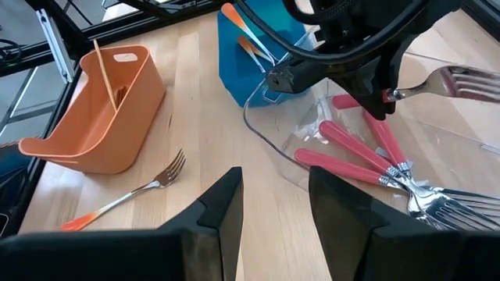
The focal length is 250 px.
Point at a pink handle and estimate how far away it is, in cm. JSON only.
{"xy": [309, 158], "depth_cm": 30.3}
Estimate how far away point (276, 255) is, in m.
0.26
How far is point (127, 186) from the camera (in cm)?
35.9
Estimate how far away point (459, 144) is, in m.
0.28
